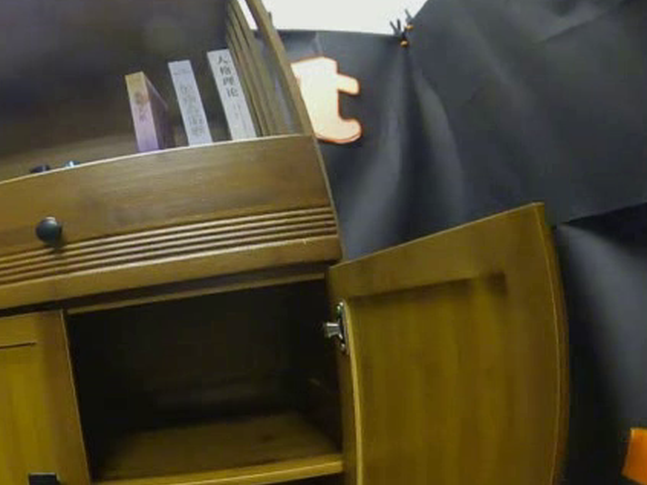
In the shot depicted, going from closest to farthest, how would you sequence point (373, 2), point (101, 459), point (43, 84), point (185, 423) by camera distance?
point (101, 459), point (185, 423), point (43, 84), point (373, 2)

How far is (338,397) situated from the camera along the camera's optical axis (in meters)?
0.459

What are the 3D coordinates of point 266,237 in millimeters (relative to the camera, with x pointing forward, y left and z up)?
(458, 52, 5)

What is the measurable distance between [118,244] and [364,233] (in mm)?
723

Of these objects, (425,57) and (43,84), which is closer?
(43,84)

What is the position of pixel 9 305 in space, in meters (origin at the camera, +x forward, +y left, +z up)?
(0.383, 0.289, -0.060)

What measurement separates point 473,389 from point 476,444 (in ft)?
0.120

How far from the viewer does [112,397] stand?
695mm

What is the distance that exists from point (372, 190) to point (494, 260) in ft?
2.905

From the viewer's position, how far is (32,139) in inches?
30.07

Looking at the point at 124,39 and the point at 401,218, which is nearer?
the point at 124,39

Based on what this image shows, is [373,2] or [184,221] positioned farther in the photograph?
[373,2]

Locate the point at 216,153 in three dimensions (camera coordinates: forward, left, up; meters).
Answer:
(0.471, 0.099, 0.100)

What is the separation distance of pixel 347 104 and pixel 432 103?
262mm

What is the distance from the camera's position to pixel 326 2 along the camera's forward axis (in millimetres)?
1302

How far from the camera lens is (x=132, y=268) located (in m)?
0.421

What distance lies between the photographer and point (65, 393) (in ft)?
1.258

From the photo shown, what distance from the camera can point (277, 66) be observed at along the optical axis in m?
0.536

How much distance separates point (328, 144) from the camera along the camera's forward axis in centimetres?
111.9

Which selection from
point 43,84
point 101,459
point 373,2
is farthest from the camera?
point 373,2

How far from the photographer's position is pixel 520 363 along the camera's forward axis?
23.3 centimetres

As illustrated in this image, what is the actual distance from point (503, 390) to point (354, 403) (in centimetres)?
20.9

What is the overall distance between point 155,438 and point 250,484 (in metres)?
0.244
